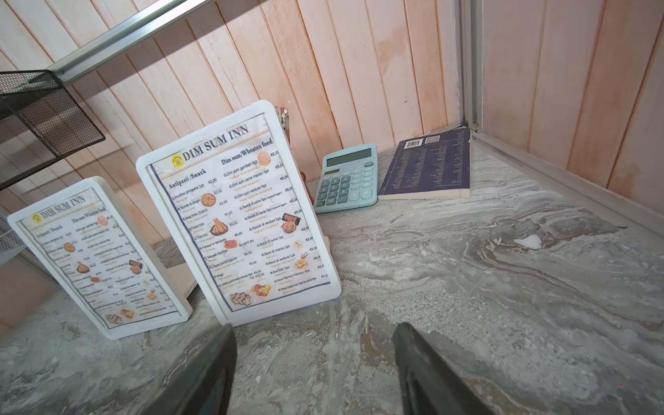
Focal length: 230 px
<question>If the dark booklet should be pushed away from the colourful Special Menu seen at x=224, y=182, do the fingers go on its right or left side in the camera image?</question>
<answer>left</answer>
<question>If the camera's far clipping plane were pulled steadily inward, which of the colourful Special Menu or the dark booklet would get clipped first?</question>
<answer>the dark booklet</answer>
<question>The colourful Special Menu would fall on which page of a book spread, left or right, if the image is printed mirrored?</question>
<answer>right</answer>
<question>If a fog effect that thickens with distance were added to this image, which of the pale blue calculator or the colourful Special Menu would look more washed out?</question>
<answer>the pale blue calculator</answer>
